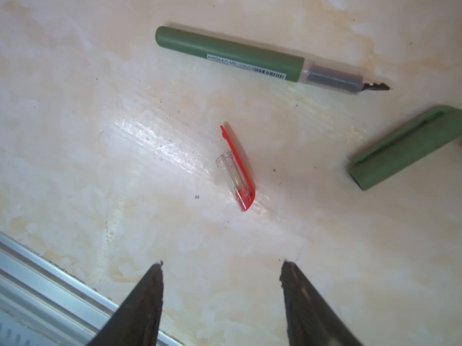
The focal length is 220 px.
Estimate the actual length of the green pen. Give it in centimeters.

About 12.3 cm.

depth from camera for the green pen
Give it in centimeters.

About 11.0 cm.

